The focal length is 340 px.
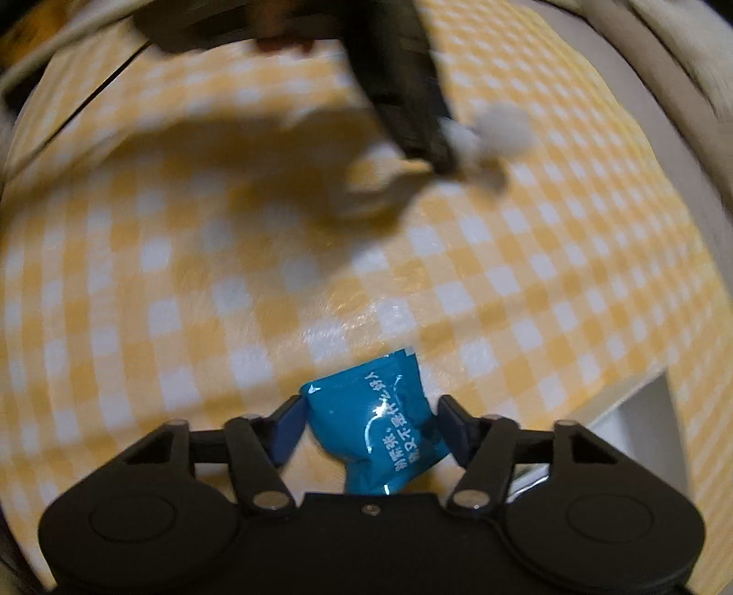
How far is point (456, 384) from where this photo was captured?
186mm

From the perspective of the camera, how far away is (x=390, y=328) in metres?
0.19

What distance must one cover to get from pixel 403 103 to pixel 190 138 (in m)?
0.17

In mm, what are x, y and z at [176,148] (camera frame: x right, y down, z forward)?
(-143, -123, 194)

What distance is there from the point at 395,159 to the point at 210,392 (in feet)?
0.63

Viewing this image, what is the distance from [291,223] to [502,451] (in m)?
0.17

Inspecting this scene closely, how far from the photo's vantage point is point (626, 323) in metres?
0.22

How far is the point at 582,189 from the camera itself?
26.0cm

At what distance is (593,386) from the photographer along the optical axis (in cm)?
20.0

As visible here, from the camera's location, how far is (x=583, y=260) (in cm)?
23.4

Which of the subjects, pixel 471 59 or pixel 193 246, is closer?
pixel 193 246

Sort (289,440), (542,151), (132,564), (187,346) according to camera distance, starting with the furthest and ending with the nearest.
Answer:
(542,151) > (187,346) > (289,440) > (132,564)

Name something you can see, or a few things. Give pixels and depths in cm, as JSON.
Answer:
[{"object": "blue packet", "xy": [376, 430], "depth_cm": 13.8}]

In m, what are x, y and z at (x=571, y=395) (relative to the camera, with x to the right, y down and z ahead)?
(0.131, 0.051, 0.195)

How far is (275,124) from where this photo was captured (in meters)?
0.21

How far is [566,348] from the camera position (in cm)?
20.6

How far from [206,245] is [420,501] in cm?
18.4

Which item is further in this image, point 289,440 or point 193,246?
point 193,246
